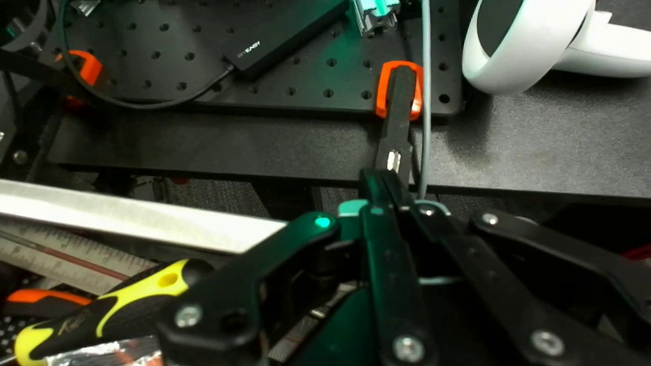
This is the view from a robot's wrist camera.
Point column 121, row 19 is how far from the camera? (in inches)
11.8 in

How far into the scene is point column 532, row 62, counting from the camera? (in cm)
19.4 cm

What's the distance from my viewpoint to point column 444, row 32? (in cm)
26.8 cm

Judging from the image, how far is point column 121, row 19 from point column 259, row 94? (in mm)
138 mm

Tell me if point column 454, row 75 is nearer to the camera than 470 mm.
yes

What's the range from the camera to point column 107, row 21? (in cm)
30.0 cm

